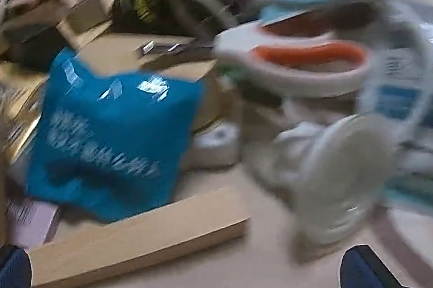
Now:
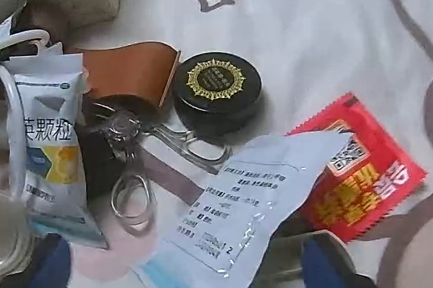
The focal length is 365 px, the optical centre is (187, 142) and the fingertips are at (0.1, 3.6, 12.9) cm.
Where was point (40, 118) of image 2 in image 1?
out of view
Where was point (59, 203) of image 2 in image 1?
out of view
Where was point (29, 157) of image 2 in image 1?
[429, 105]
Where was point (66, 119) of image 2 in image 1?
out of view
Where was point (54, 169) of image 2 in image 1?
out of view
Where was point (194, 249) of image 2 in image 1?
out of view
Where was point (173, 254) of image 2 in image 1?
out of view
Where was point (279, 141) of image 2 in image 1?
out of view
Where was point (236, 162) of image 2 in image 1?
out of view
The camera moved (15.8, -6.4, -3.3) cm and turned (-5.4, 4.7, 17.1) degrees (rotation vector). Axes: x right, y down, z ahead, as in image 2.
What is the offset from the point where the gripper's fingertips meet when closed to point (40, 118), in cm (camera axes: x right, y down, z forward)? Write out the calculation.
In image 1: out of view, so can't triangulate
Depth: about 15.7 cm
Right of the camera: about -6.7 cm
Down from the camera: about -1.1 cm
Offset = (right, down, depth) - fingertips = (-6.7, -1.1, 15.7) - (0.1, 3.6, 12.9) = (-6.8, -4.7, 2.8) cm
If I closed now, would that point be between the fingertips? no
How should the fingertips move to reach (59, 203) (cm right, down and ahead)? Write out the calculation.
In image 1: out of view, so can't triangulate
Depth: about 16.2 cm
Right of the camera: about -6.0 cm
Down from the camera: about 2.8 cm
Offset = (right, down, depth) - fingertips = (-6.0, 2.8, 16.2) - (0.1, 3.6, 12.9) = (-6.1, -0.8, 3.3) cm
If I closed now, would that point be between the fingertips? no
